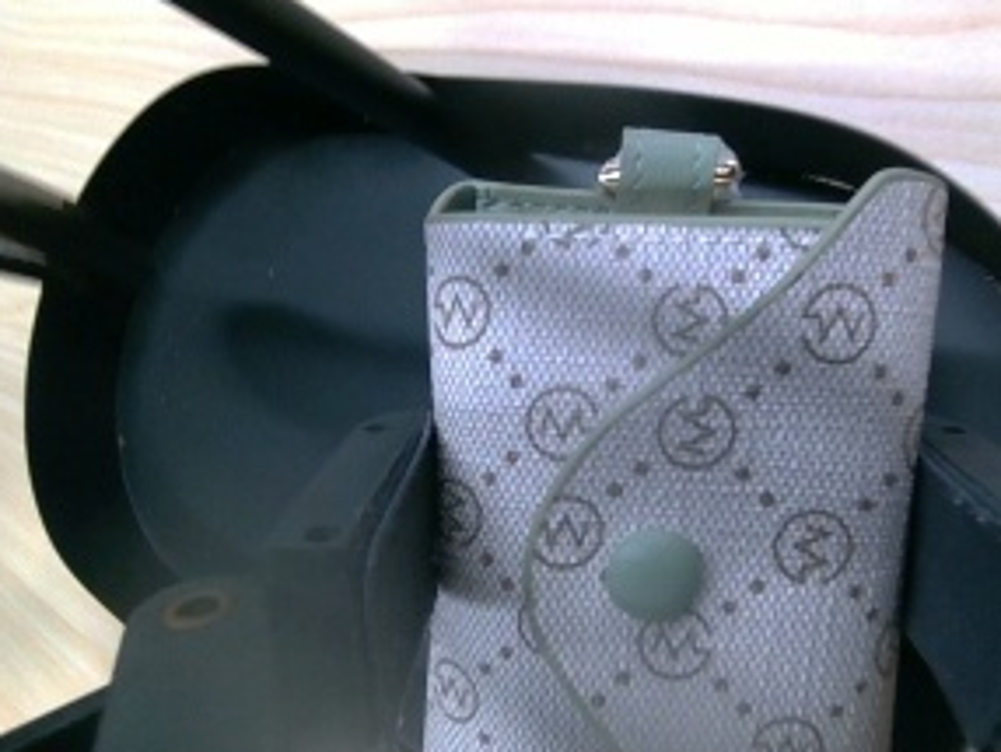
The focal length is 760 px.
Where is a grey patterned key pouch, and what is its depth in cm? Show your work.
Position in the image: (684, 330)
Opposite edges: (444, 480), (909, 483)
Apparent size = sqrt((909 - 444)^2 + (483 - 480)^2) = 465 px
Actual size ≈ 5.0 cm
Depth = focal length * actual size / apparent size = 760 * 5.0 / 465 = 8.2 cm
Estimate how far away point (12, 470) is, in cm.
29.8
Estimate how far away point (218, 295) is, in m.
0.244
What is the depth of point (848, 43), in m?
0.154
